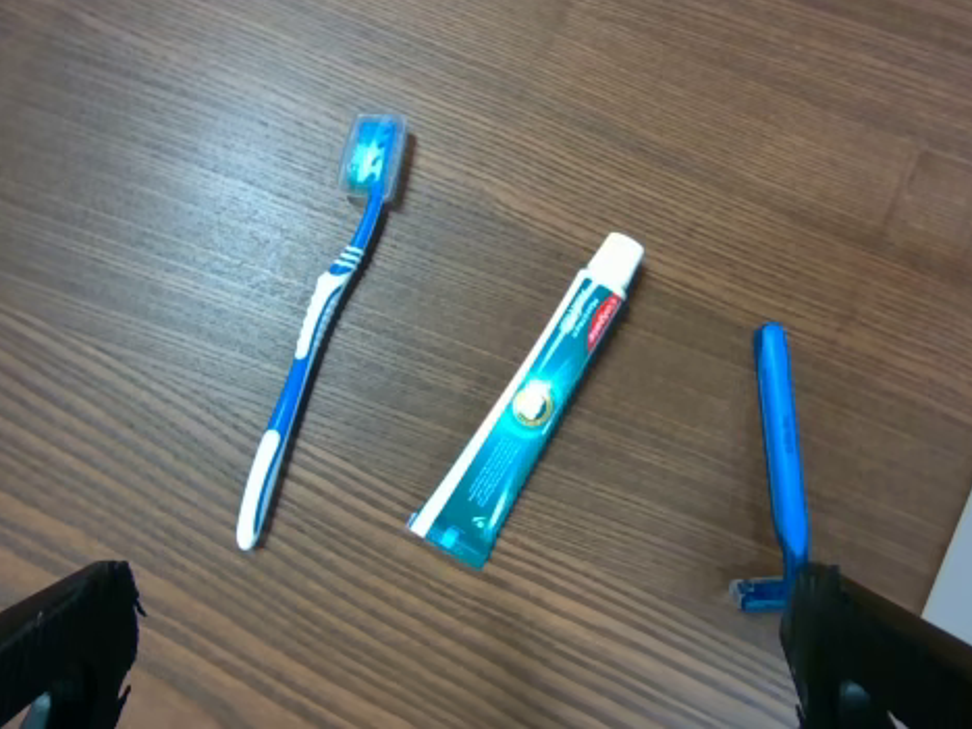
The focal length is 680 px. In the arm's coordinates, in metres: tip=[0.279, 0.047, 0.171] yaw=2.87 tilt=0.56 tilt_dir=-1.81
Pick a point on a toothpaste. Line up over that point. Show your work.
Toothpaste: pixel (455, 522)
Going straight down, the gripper lands at: (469, 487)
Error right in the picture ~ -0.005 m
Error up in the picture ~ -0.014 m
Picture right, in the arm's axes = (cos(yaw), sin(yaw)) = (cos(2.87), sin(2.87)) = (-0.963, 0.268)
Picture up, in the arm's axes = (-sin(yaw), cos(yaw)) = (-0.268, -0.963)
Move = error right * picture right + error up * picture up = -0.005 * (-0.963, 0.268) + (-0.014) * (-0.268, -0.963) = (0.009, 0.012) m
Goal = tip + move = (0.279, 0.047) + (0.009, 0.012) = (0.288, 0.059) m
Length of the move = sqrt(0.009**2 + 0.012**2) = 0.015 m
Lined up to begin with (within 0.02 m)? 0.015 < 0.02, so yes
